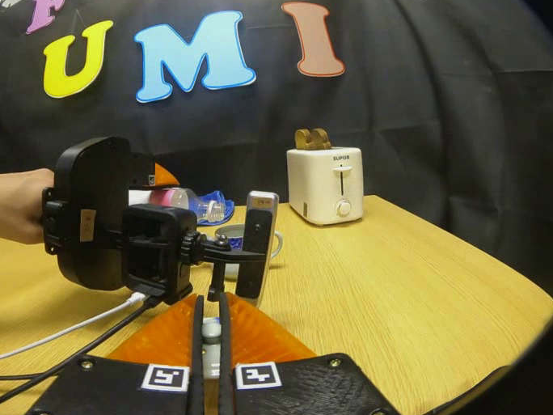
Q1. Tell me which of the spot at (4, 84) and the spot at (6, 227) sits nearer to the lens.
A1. the spot at (6, 227)

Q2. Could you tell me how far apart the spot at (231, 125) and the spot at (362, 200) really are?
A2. 403 millimetres

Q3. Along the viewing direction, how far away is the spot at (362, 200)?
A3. 524 millimetres

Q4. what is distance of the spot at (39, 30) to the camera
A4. 429 millimetres

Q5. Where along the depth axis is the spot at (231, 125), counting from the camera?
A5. 660 millimetres

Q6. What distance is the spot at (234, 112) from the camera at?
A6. 650 millimetres

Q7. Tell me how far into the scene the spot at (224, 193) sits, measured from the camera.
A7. 715 millimetres

